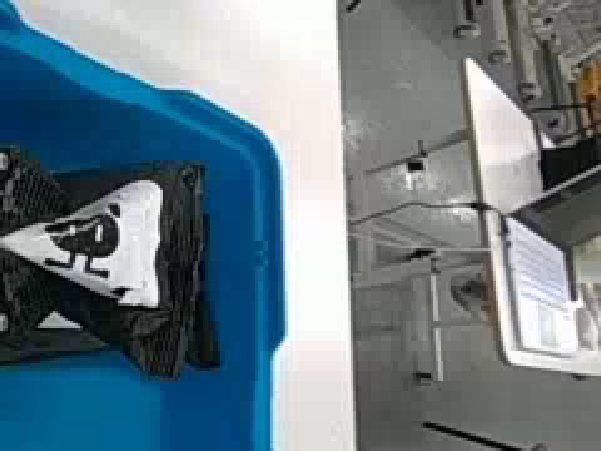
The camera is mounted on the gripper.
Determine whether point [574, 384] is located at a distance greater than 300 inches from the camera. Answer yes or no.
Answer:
No
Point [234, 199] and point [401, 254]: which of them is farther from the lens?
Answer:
point [401, 254]
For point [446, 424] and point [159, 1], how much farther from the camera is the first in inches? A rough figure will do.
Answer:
75
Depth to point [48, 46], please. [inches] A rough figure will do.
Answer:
9
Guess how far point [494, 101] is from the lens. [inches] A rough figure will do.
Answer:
47
